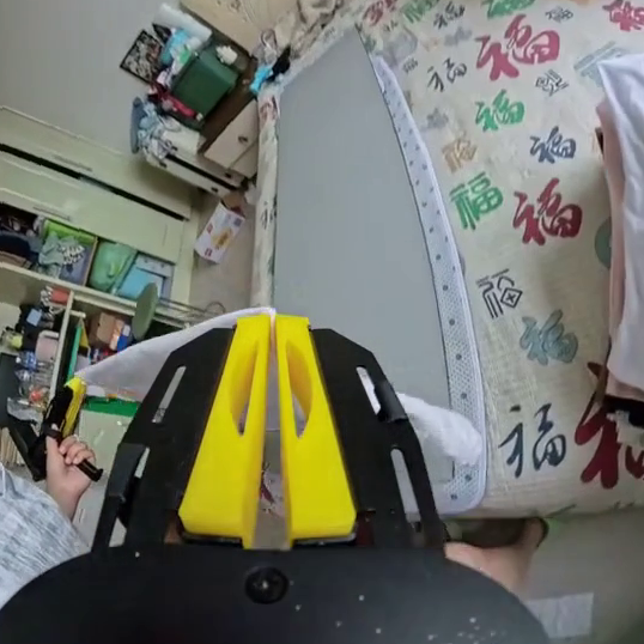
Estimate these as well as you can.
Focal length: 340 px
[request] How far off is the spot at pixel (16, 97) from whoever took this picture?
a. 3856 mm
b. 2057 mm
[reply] b
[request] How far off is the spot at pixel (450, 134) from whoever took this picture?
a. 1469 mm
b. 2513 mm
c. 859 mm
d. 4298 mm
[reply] c
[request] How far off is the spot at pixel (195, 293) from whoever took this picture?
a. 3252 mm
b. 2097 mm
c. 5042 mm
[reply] a
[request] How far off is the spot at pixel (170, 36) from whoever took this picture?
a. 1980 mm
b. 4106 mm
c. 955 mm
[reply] a
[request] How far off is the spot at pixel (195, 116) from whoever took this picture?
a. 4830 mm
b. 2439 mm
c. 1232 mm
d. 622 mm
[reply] b
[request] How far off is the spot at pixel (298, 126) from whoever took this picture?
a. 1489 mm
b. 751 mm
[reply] a
